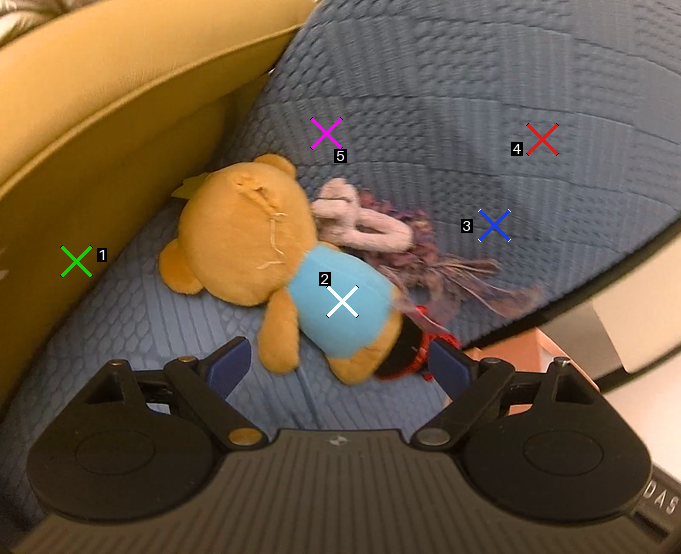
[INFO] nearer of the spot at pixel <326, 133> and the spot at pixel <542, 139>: spot at pixel <542, 139>
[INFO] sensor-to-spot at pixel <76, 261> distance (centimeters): 15.1
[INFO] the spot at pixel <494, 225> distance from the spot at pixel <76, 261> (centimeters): 33.5
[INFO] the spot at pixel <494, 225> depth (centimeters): 27.3
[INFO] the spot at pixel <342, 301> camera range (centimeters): 24.5
